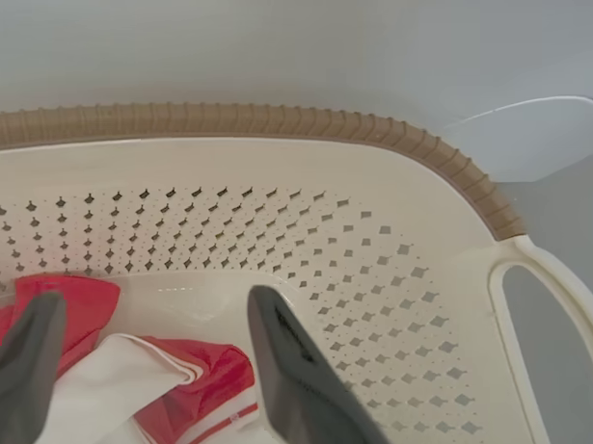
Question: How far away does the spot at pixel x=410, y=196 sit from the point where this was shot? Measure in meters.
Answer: 0.212 meters, roughly.

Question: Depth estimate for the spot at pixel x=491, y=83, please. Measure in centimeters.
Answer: Estimated at 25.0 centimeters.

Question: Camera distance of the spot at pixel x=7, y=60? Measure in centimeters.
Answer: Close to 13.0 centimeters.

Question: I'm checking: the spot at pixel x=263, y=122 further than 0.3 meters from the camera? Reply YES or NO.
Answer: NO

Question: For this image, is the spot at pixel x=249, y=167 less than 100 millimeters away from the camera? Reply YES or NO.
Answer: NO

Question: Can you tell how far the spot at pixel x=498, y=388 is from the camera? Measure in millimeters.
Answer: Around 205 millimeters.

